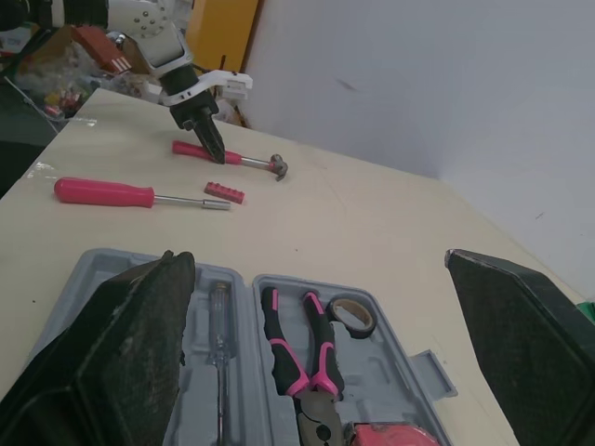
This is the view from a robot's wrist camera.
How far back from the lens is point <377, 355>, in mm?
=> 281 mm
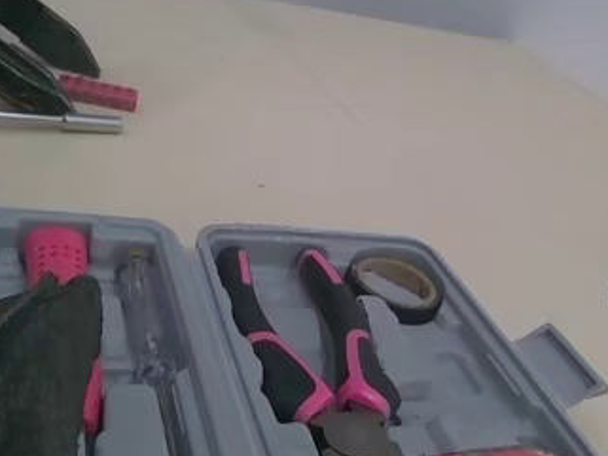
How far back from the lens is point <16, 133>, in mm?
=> 382 mm
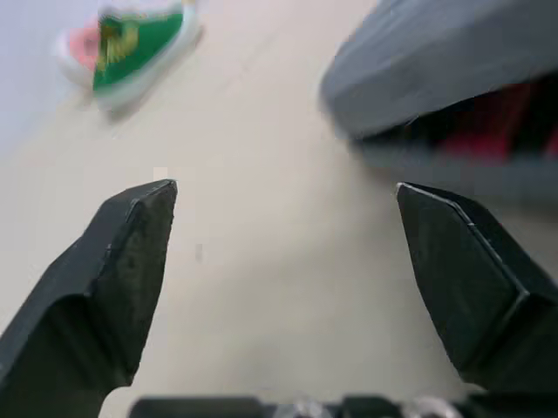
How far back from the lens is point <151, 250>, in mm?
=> 77 mm
